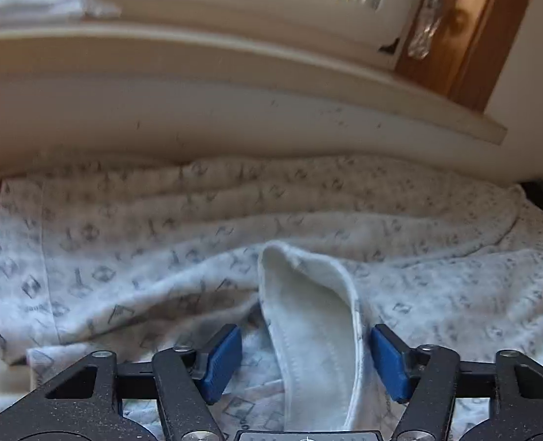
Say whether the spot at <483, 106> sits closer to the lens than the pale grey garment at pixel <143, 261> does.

nope

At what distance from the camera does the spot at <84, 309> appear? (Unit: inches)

Roughly 6 in.

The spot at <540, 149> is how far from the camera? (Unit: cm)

Close to 55 cm.

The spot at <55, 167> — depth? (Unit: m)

Approximately 0.24 m.

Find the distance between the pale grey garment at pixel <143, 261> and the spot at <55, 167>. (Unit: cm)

The distance is about 12 cm.

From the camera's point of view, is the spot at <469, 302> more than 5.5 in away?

yep

